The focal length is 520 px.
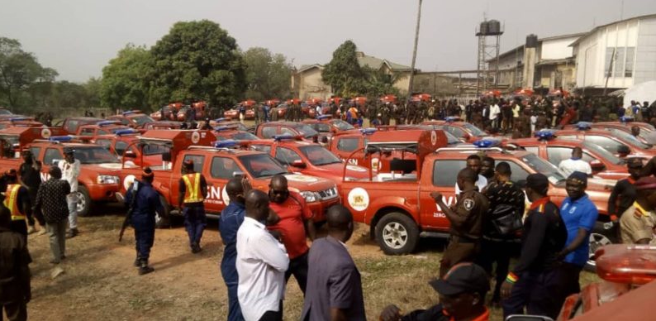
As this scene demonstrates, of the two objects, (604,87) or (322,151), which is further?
(604,87)

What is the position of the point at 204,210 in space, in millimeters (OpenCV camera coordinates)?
(-2160, 874, 9138)

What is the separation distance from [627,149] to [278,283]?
10067mm

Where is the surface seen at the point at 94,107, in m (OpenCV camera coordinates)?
(-29.53, -6.74, 66.07)

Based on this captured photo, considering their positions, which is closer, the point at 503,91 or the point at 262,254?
the point at 262,254

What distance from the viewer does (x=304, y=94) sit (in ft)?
198

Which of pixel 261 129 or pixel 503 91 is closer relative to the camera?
pixel 261 129

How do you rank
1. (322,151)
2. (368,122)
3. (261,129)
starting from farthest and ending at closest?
(368,122)
(261,129)
(322,151)

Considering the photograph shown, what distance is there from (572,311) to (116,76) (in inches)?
2117

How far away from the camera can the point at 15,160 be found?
40.9ft

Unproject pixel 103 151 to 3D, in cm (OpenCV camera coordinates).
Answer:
(-557, -22, 1297)

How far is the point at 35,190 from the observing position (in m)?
9.69

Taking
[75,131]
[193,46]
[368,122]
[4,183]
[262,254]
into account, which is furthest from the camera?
[193,46]

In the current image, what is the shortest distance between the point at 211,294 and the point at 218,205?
3.27 meters

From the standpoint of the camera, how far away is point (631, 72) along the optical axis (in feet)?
114

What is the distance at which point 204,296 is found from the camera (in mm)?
6847

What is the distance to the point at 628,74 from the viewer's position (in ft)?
115

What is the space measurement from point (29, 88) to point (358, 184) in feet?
187

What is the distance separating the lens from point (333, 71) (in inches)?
1876

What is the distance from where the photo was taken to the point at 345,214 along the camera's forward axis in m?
3.50

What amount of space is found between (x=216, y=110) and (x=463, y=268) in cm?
3474

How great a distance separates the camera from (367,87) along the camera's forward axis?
154ft

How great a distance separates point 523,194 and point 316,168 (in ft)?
21.5
